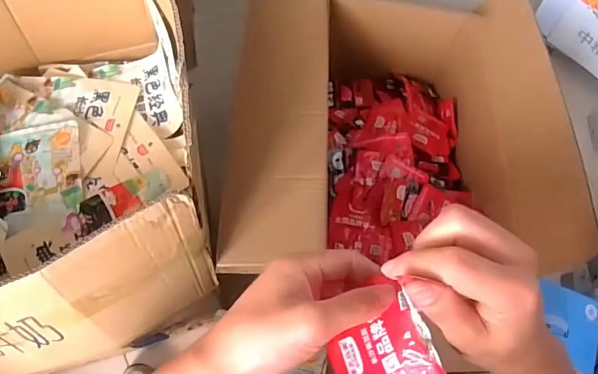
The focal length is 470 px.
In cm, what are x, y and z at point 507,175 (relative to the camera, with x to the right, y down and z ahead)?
(31.6, -2.9, 66.6)

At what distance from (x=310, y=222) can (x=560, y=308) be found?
1.663ft

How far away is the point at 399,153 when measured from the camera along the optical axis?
0.804 metres

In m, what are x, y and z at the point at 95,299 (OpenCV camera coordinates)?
(-0.229, 0.117, 0.476)

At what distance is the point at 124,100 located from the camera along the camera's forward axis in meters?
0.758

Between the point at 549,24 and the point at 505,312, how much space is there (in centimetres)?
126.0

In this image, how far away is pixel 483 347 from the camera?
244 mm

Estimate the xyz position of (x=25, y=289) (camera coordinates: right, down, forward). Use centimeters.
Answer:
(-26.7, 8.7, 39.1)

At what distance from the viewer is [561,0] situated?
3.551 ft

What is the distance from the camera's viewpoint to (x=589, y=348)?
714mm

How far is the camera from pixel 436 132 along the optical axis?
0.895 m

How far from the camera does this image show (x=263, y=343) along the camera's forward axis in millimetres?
248

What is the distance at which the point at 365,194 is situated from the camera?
77.8cm

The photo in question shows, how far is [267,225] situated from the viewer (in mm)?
602
